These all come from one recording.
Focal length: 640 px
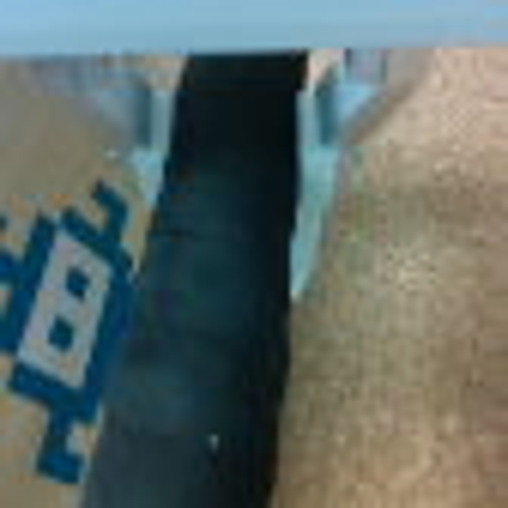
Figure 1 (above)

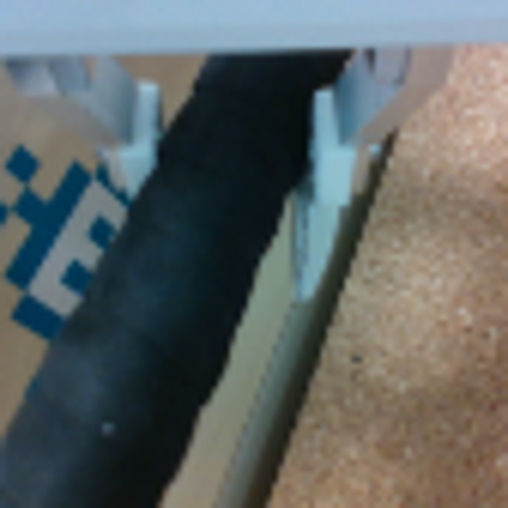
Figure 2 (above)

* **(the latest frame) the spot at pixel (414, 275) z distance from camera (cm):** 27.1
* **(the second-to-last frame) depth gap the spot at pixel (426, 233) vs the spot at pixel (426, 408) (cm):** 3.7
